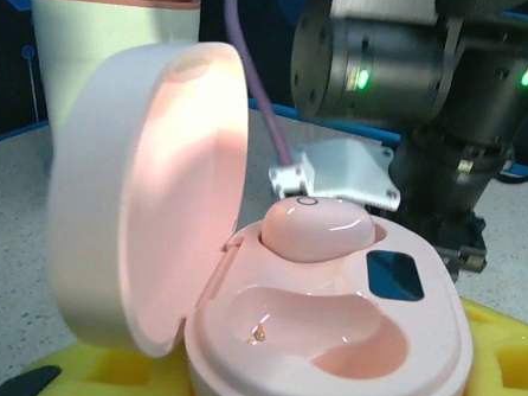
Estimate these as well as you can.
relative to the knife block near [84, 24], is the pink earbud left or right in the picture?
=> right
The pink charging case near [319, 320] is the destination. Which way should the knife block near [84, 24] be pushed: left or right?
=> right
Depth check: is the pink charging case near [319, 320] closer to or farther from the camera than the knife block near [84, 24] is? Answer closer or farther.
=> closer
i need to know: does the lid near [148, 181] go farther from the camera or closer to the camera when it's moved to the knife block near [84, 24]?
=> farther
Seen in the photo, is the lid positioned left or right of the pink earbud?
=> left
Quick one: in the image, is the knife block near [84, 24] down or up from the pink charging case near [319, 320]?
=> up
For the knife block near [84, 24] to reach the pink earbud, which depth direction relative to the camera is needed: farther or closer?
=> closer
